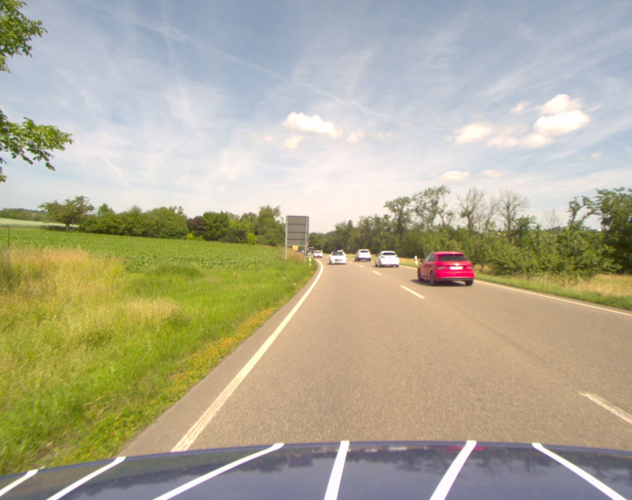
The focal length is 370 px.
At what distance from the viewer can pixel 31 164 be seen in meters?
7.90

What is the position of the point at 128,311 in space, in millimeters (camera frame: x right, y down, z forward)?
(-4557, 1522, 9663)

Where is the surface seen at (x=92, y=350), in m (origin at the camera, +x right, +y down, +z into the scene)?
(-3.74, 1.72, 6.68)

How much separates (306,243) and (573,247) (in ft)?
82.3

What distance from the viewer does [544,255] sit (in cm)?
2249

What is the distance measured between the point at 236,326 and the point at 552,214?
81.3 metres

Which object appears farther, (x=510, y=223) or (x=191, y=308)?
(x=510, y=223)

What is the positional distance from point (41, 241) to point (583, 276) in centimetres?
5484

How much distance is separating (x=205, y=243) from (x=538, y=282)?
66.6m

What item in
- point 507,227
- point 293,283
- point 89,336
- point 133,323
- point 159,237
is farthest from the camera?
point 159,237

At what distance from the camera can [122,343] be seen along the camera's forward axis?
691 cm

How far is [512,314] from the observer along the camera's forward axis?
350 inches

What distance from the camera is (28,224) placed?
269 feet

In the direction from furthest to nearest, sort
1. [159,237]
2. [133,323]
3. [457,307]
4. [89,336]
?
1. [159,237]
2. [457,307]
3. [133,323]
4. [89,336]

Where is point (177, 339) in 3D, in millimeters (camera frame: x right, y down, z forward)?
(-2718, 1789, 7745)

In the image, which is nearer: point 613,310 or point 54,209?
point 613,310

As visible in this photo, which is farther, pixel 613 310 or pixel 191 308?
pixel 191 308

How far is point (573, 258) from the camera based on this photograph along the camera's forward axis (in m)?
25.1

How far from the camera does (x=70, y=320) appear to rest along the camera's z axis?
8.17 m

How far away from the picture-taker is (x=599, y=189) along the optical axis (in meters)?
63.1

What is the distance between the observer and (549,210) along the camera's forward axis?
242ft

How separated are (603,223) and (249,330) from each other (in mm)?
78630

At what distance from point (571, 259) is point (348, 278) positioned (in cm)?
1568
